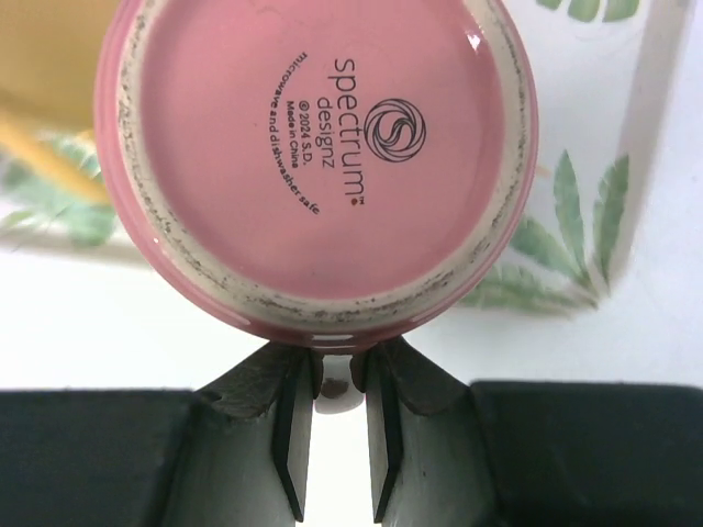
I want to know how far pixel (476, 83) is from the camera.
approx. 102 mm
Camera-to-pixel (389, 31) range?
approx. 98 mm
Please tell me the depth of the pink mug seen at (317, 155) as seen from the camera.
approx. 96 mm
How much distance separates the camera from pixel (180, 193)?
approx. 89 mm
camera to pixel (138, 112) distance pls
approx. 86 mm
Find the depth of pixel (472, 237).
approx. 101 mm
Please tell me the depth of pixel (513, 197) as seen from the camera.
approx. 102 mm
